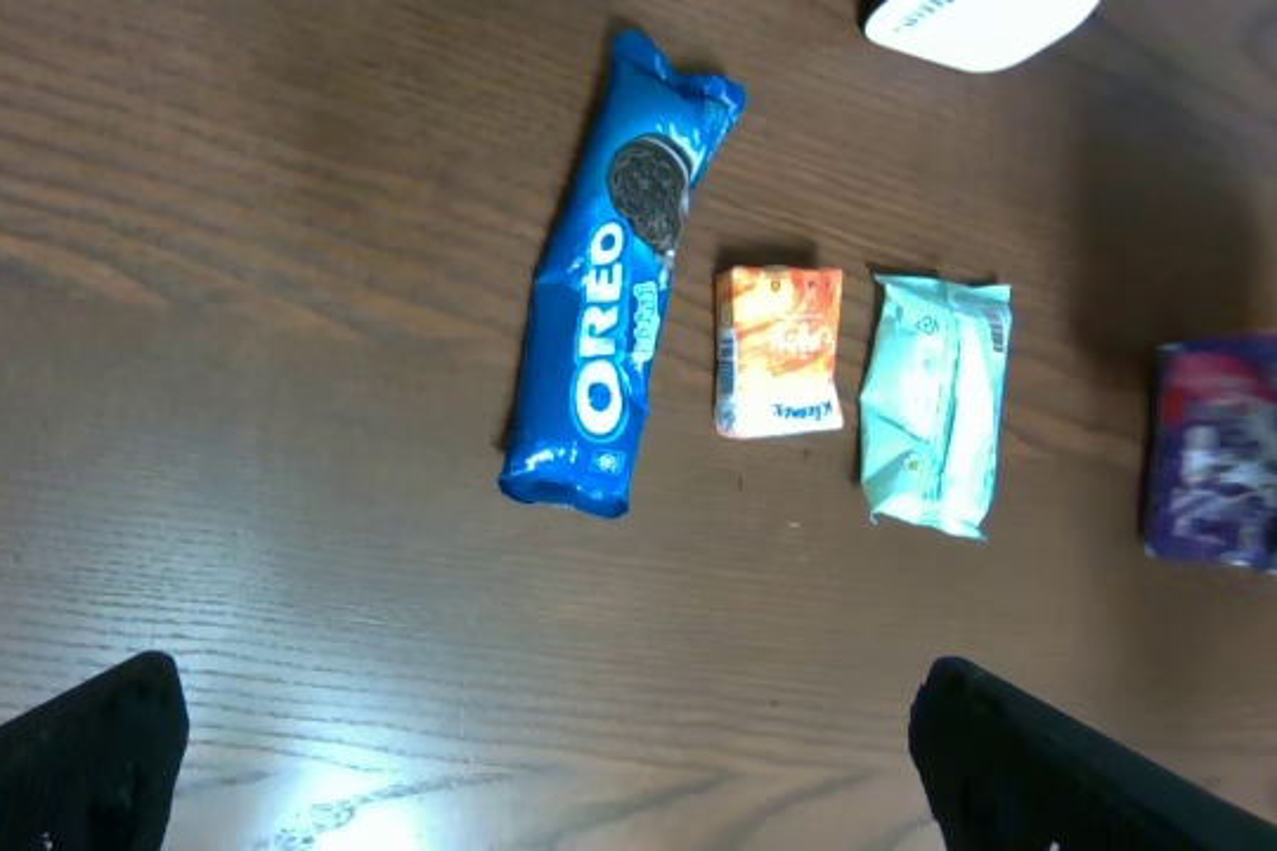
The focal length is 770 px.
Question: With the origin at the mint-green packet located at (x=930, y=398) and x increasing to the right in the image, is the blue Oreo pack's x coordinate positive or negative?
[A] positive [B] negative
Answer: B

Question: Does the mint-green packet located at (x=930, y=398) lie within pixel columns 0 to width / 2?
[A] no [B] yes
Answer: A

